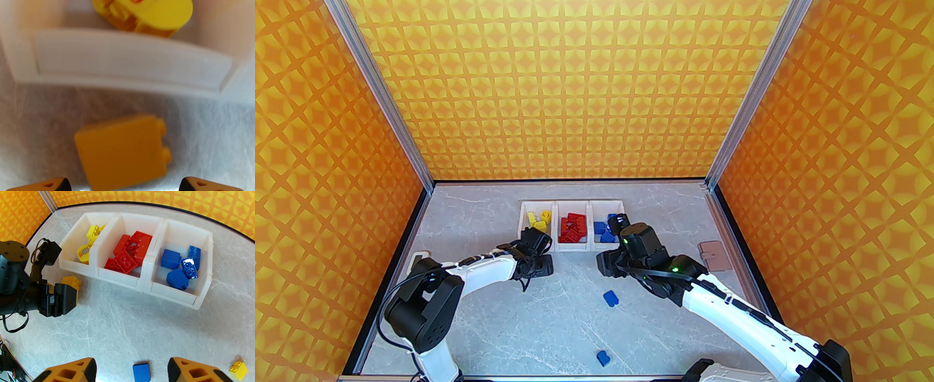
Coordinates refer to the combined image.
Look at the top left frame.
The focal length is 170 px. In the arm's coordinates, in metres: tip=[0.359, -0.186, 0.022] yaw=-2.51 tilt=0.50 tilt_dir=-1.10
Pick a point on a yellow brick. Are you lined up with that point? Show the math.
Yellow brick: pixel (122, 151)
Going straight down, the gripper lands at: (111, 178)
Offset right in the picture ~ 0.003 m
Offset up in the picture ~ 0.023 m
Picture right, in the arm's axes = (cos(yaw), sin(yaw)) = (cos(-2.51), sin(-2.51)) = (-0.807, -0.590)
Picture up, in the arm's axes = (-sin(yaw), cos(yaw)) = (0.590, -0.807)
Move = offset right * picture right + offset up * picture up = 0.003 * (-0.807, -0.590) + 0.023 * (0.590, -0.807) = (0.011, -0.020) m
Goal = tip + move = (0.359, -0.186) + (0.011, -0.020) = (0.370, -0.206) m
Distance to move = sqrt(0.011**2 + (-0.020)**2) = 0.023 m
Lined up (within 0.02 m)? 0.023 >= 0.02, so no
